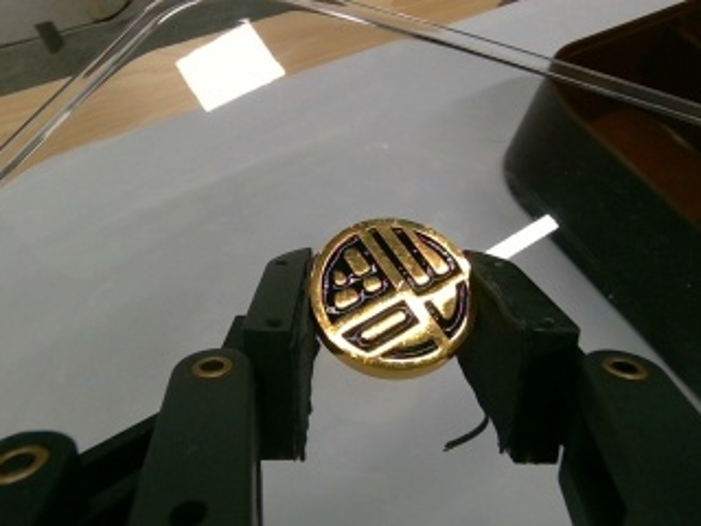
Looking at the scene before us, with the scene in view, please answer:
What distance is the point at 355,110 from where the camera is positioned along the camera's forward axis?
0.959 feet

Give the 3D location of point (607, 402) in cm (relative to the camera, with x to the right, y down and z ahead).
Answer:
(3.3, 1.8, 6.1)

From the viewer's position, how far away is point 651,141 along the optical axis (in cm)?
29.0

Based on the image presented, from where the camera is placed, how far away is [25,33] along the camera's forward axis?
130.3 cm

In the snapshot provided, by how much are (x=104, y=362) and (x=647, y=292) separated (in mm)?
237

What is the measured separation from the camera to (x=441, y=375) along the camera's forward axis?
210 millimetres

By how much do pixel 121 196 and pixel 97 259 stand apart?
1.52 inches

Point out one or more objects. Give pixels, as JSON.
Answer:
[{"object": "gold knob", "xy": [391, 299]}]

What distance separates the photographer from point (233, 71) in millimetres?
301

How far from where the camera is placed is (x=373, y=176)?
26.6 centimetres

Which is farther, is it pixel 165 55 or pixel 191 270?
pixel 165 55

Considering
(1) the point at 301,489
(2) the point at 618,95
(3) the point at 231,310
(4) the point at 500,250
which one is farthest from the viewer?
(2) the point at 618,95

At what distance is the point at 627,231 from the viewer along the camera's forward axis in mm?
206

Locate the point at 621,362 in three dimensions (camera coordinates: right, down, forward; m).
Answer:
(0.039, 0.015, 0.069)

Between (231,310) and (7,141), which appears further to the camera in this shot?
(7,141)

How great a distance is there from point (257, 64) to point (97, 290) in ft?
0.58

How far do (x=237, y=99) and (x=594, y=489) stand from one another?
278mm

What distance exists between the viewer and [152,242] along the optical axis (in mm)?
230
